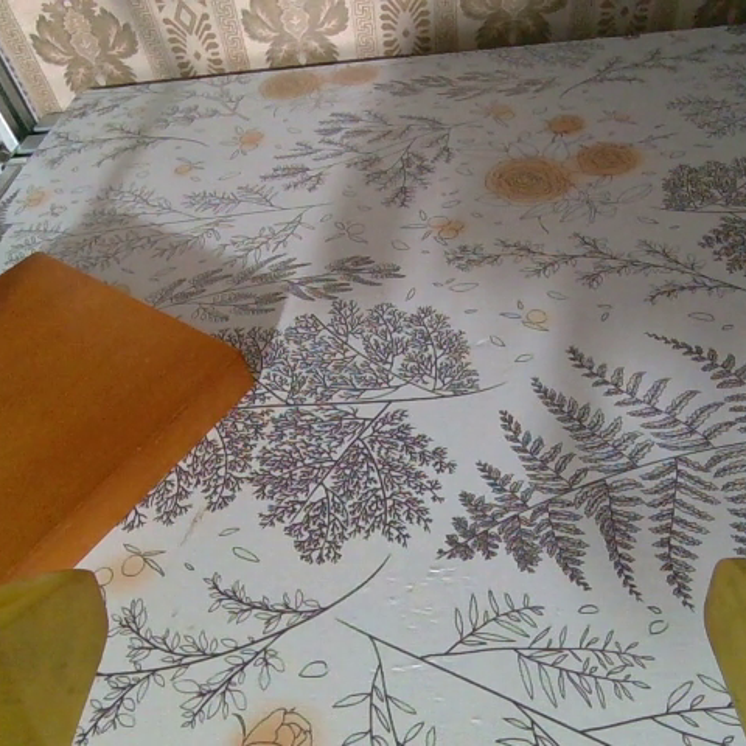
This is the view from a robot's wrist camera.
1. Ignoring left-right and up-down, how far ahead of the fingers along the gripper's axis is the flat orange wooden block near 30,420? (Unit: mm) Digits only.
98
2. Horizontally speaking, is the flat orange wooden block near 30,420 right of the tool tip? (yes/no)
no
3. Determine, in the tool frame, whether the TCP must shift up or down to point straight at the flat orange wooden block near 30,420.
down
